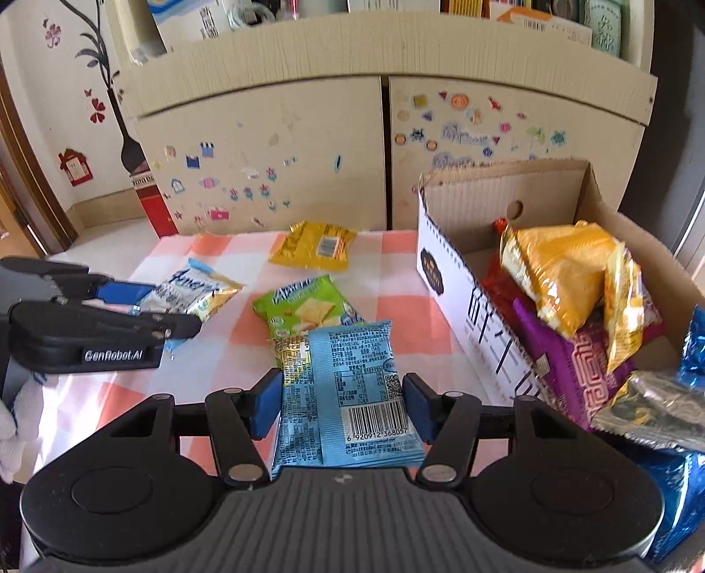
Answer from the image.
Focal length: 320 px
> Depth estimate for pixel column 562, row 350, please.
14.0 centimetres
> What's the front-to-back distance from pixel column 564, row 419 to pixel column 590, row 227, relative to the camera?
10.6 centimetres
> Can you tell how far pixel column 361, row 246 is from the camera?
31.3 centimetres
> How far off is pixel column 279, row 289 from whoever took this picture?
25.5 centimetres
